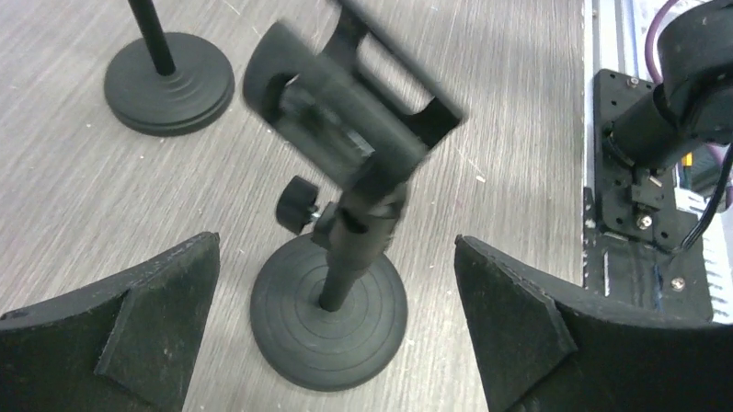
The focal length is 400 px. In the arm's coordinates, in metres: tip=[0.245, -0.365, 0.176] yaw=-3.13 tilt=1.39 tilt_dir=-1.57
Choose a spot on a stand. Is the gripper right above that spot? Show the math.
Stand: pixel (168, 94)
Going straight down, the gripper lands at: (336, 241)
Gap right in the picture: about -0.138 m
Gap up in the picture: about 0.184 m
Picture right, in the arm's axes = (cos(yaw), sin(yaw)) = (cos(-3.13), sin(-3.13)) = (-1.000, -0.012)
Picture up, in the arm's axes = (-sin(yaw), cos(yaw)) = (0.012, -1.000)
Move = gap right * picture right + gap up * picture up = -0.138 * (-1.000, -0.012) + 0.184 * (0.012, -1.000) = (0.140, -0.182) m
Goal = tip + move = (0.245, -0.365) + (0.140, -0.182) = (0.385, -0.547) m
Distance to move = sqrt(0.140^2 + (-0.182)^2) = 0.230 m
Lined up (within 0.02 m)? 0.230 >= 0.02, so no
